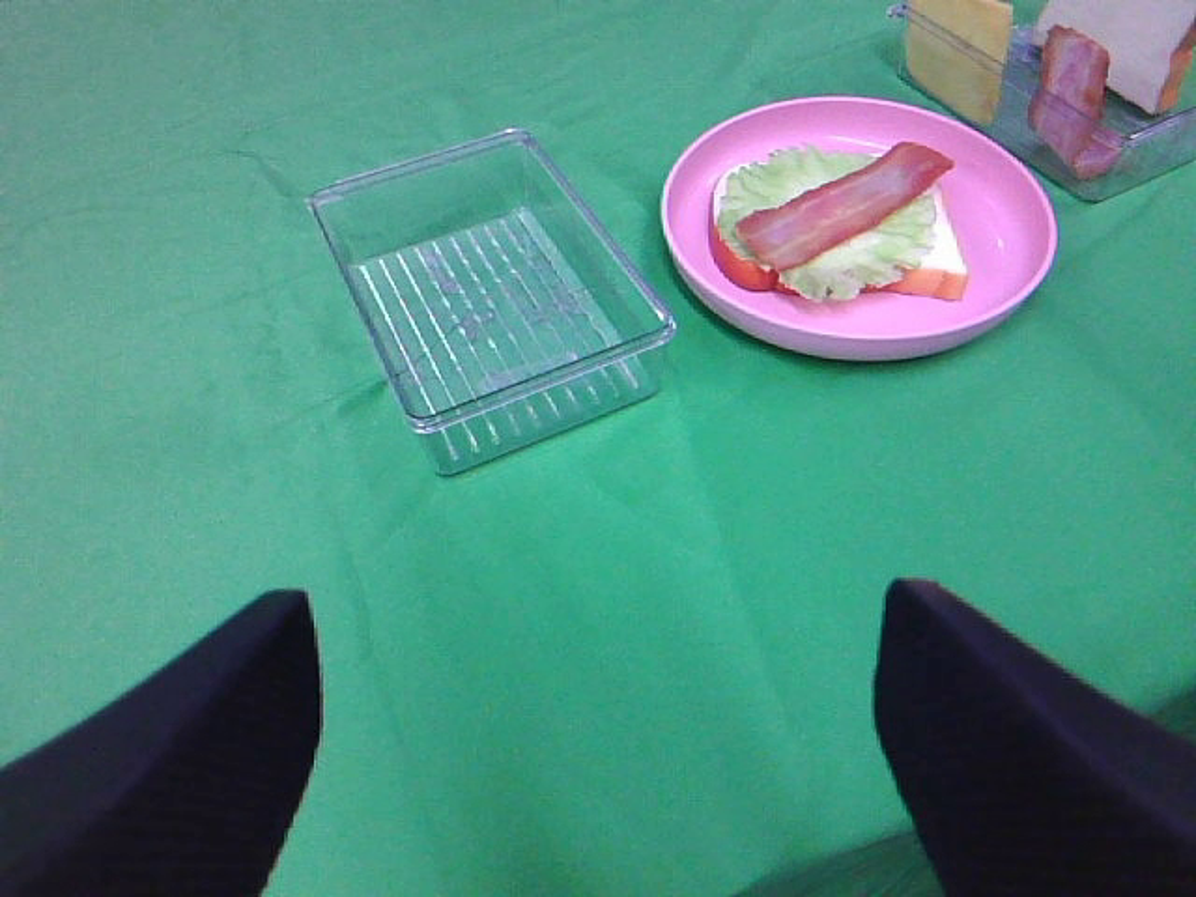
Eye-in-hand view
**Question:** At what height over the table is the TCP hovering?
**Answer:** 24.5 centimetres

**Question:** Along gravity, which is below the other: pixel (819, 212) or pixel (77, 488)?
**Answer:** pixel (77, 488)

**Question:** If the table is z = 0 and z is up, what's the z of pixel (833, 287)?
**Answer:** 2.0 centimetres

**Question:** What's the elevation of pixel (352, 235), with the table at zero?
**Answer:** 1.8 centimetres

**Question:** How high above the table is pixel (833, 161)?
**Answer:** 2.8 centimetres

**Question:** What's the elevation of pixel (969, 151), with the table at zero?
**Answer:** 2.6 centimetres

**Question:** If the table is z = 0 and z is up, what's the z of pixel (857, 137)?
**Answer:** 1.7 centimetres

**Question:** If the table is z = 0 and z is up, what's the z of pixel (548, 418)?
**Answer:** 1.6 centimetres

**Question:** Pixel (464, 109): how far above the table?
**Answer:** 0.0 centimetres

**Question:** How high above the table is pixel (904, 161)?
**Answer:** 4.0 centimetres

